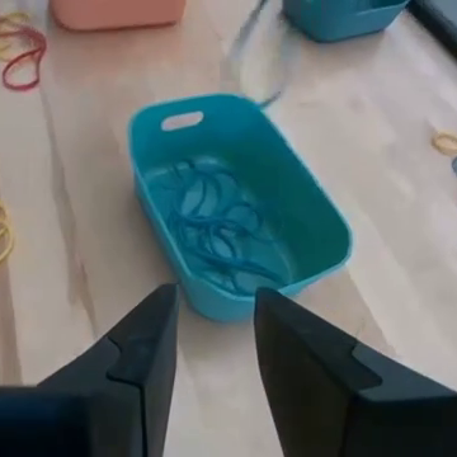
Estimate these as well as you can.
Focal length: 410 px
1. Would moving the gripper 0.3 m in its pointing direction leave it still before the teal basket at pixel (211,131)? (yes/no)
No.
